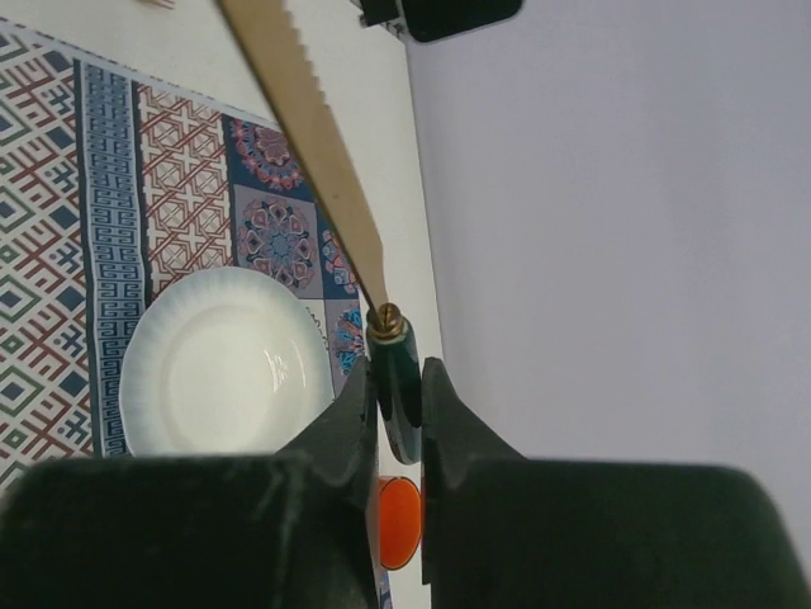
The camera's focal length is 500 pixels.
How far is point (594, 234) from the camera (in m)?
0.680
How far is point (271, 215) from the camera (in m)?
0.528
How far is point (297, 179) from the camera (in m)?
0.568
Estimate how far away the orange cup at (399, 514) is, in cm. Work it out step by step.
Real size ≈ 8.8 cm
Opposite edges: (399, 477), (401, 567)
Size in the image = √((401 - 399)² + (567 - 477)²) = 90 px
Distance = focal length × real size / size in the image = 500 × 8.8 / 90 = 48.9 cm
